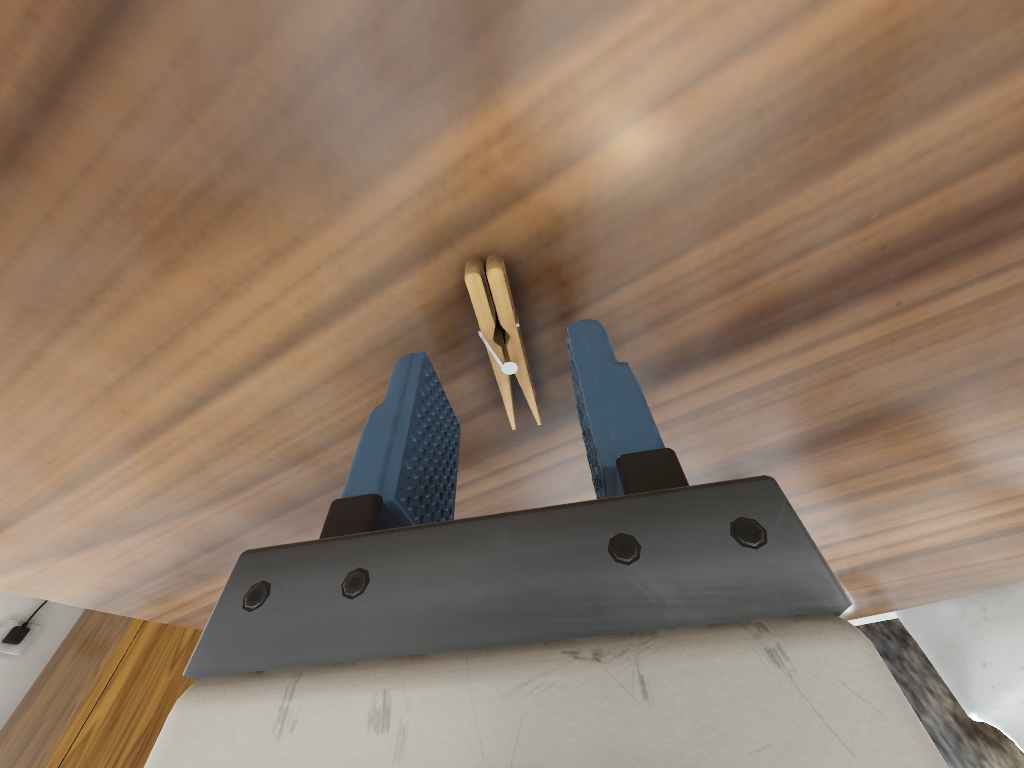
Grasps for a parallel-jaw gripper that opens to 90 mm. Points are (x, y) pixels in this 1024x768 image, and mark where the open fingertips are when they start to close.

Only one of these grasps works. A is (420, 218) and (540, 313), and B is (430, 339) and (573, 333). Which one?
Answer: B

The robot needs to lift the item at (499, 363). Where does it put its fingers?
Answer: [[461, 356], [554, 339]]

